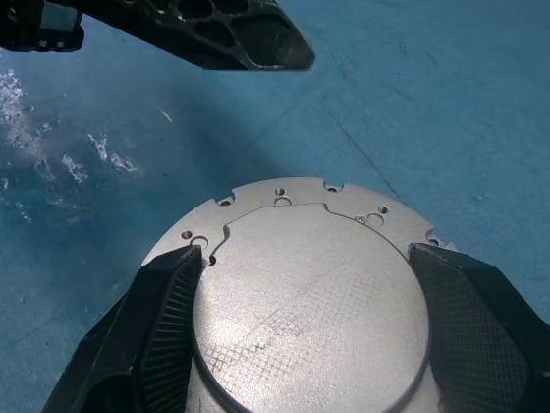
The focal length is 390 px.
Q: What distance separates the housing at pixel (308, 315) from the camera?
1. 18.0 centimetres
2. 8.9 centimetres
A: 2
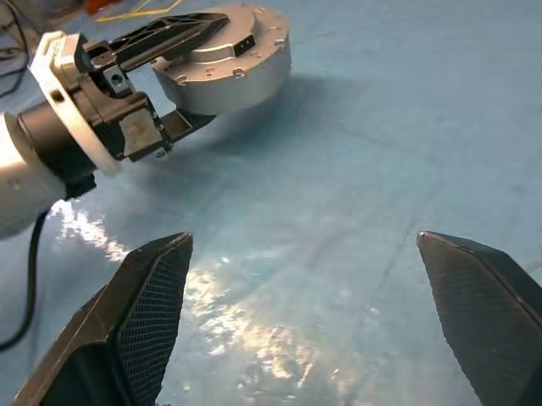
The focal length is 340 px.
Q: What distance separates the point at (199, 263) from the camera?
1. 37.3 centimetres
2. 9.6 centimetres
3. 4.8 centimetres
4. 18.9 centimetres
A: 4
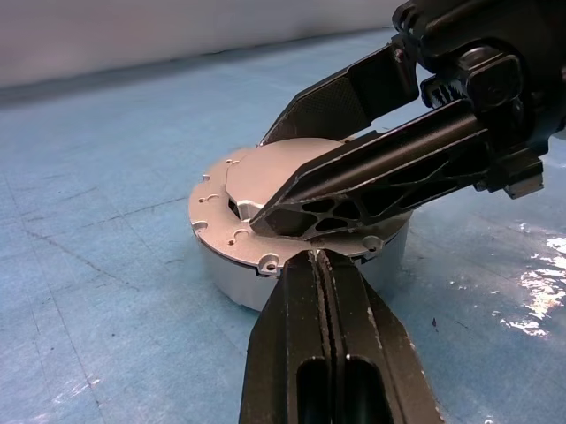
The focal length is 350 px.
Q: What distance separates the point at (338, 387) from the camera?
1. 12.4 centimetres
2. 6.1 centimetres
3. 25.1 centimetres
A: 2
